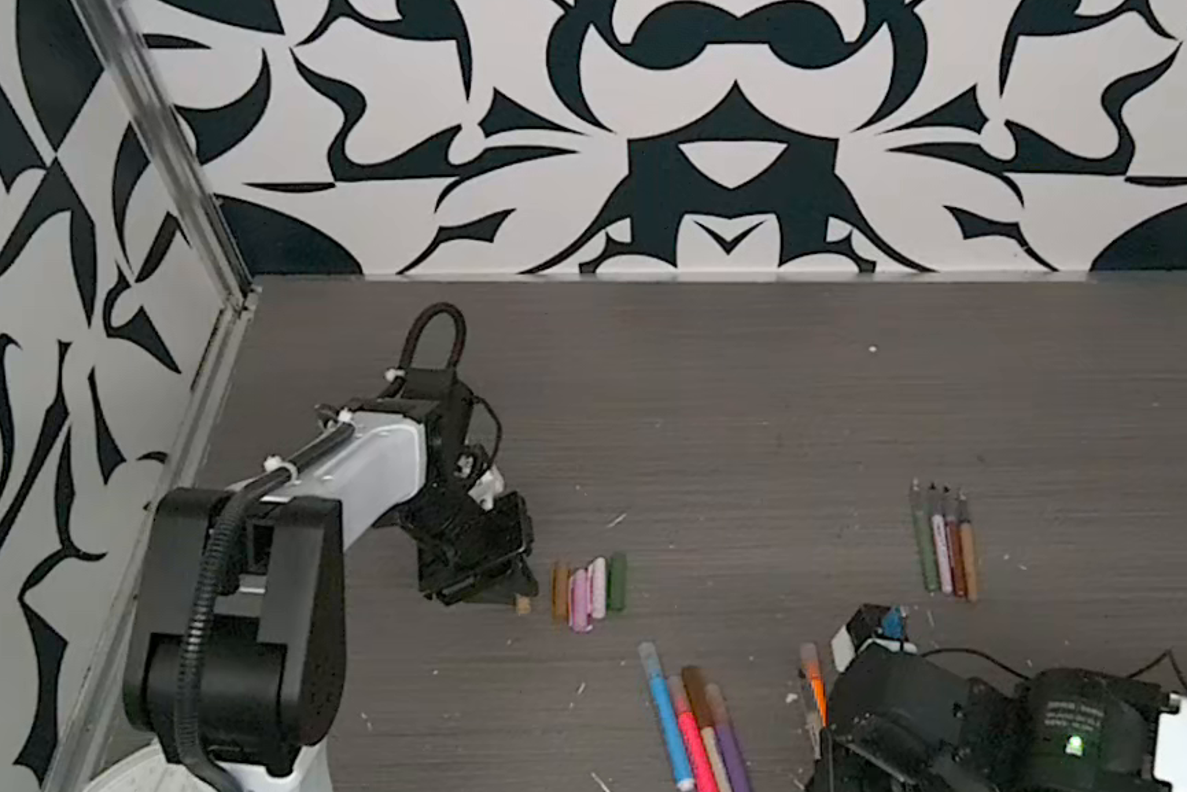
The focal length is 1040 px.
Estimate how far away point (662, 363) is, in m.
1.24
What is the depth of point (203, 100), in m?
1.09
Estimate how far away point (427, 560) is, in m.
0.89
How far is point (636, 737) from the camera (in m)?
0.89
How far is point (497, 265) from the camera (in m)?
1.25
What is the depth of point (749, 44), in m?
1.05
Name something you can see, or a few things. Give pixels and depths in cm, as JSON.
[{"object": "pink fountain pen", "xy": [937, 525], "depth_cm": 101.0}, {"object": "brown pen with pink cap", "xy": [955, 523], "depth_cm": 101.5}, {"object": "green fountain pen", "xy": [921, 520], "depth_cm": 101.8}, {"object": "brown capped cream pen", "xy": [695, 684], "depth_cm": 90.8}, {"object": "blue highlighter pen", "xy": [648, 649], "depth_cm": 93.1}]
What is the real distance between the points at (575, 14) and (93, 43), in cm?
46.3
